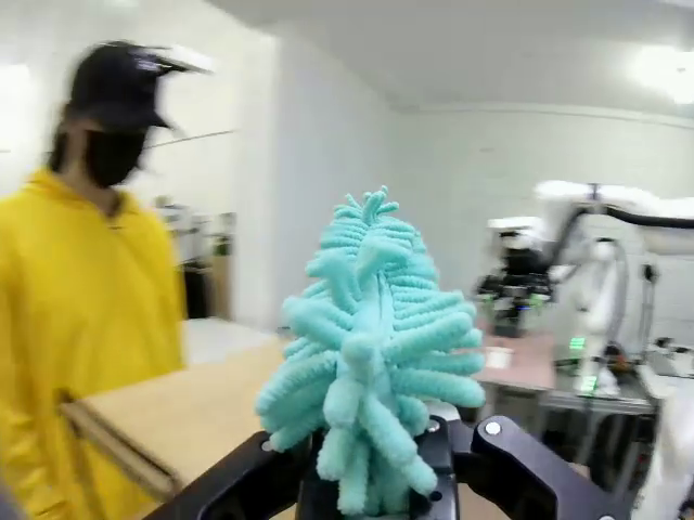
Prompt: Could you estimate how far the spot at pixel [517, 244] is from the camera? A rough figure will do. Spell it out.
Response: Twenty-six inches

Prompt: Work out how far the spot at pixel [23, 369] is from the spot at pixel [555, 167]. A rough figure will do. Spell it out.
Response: One hundred thirty-four inches

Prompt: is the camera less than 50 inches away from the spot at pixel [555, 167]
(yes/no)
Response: No

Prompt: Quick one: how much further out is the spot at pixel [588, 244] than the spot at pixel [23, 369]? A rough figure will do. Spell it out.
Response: Forty-three inches

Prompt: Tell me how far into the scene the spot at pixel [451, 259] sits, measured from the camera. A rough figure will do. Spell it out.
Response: One hundred thirty inches

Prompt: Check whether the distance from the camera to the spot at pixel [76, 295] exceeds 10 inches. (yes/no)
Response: Yes

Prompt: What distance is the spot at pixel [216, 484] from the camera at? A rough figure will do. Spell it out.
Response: Three inches

